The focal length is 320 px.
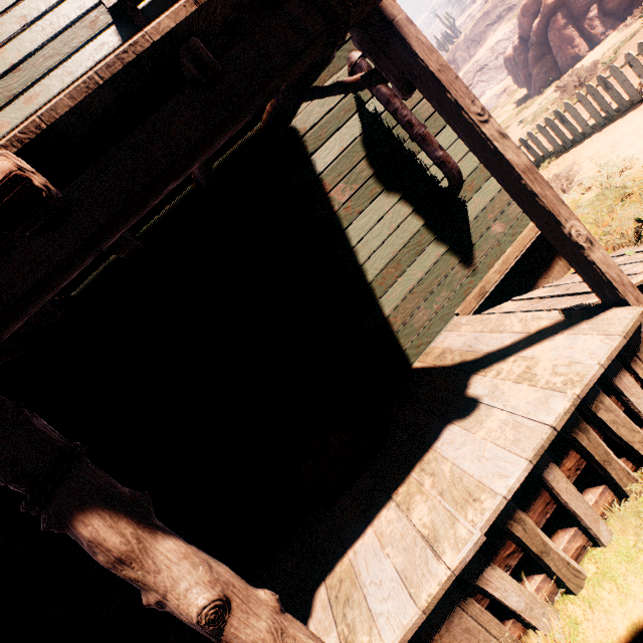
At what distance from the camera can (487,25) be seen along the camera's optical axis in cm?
4244

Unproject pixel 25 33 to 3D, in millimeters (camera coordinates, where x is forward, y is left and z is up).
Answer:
(3146, 2896, 2817)

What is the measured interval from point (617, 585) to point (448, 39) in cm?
7535

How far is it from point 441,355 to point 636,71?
8537mm

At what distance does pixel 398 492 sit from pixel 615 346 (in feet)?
5.78

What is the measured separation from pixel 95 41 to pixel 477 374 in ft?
16.2

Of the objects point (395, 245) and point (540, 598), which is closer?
point (540, 598)

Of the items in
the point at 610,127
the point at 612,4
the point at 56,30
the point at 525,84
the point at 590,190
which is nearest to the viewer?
the point at 56,30

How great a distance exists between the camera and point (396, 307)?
3.84 meters

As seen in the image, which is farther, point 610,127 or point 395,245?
point 610,127

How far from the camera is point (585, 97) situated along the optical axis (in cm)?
768

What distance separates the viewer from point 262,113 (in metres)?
3.34

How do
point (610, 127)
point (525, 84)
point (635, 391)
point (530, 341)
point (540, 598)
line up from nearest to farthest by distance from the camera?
point (540, 598) → point (635, 391) → point (530, 341) → point (610, 127) → point (525, 84)

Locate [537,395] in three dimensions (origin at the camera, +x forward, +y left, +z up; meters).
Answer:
(2.14, -1.44, -0.49)

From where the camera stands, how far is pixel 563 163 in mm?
8078

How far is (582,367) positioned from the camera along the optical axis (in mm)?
2045

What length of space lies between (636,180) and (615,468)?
16.6ft

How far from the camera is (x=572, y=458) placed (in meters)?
2.05

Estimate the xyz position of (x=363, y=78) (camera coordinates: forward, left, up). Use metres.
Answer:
(2.33, -0.30, 1.76)

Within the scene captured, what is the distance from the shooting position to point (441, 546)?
6.16 feet

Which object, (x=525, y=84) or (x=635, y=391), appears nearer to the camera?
(x=635, y=391)

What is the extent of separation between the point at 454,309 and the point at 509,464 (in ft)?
7.68

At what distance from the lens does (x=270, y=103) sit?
10.00 feet
